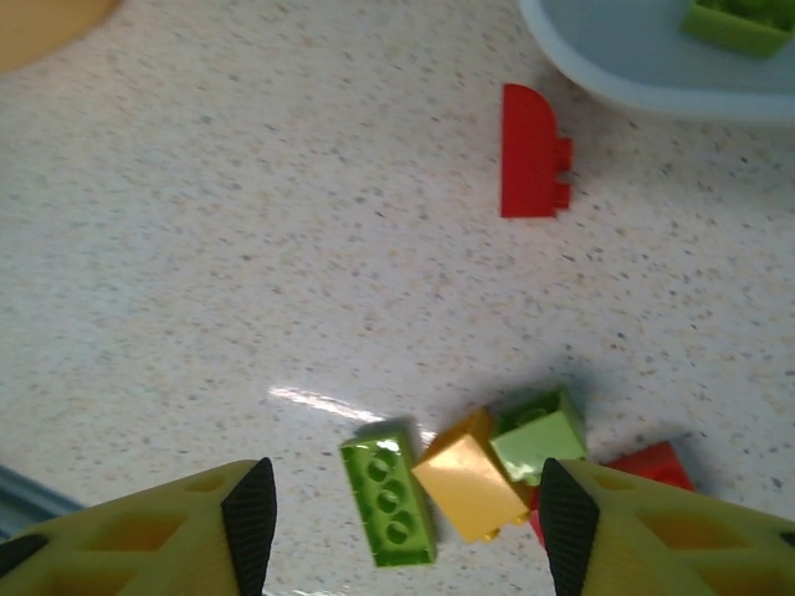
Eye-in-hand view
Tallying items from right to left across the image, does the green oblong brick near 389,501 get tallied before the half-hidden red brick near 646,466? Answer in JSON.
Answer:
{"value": "no"}
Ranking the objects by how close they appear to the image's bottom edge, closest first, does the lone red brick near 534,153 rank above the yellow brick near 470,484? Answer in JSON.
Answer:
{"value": "no"}
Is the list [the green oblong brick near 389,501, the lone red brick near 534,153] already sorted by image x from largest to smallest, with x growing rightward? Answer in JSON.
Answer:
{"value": "no"}
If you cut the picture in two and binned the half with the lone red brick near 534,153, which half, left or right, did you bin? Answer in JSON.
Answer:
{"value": "right"}
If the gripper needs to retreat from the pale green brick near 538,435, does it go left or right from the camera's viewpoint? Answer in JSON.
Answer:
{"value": "left"}
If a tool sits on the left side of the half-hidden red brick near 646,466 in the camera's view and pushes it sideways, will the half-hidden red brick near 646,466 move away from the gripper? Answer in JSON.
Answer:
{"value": "yes"}
